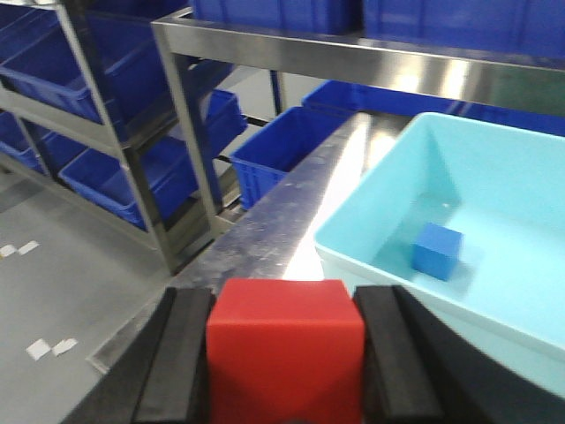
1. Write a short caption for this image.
A gripper holds a red block near a light blue tub.
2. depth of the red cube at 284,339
94 millimeters
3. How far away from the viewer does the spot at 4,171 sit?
2202 millimeters
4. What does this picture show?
A dark gripper holds a red block beside a light blue tub with a small blue cube inside, on a metal surface with metal racks and dark blue bins behind.
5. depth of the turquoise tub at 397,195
461 millimeters
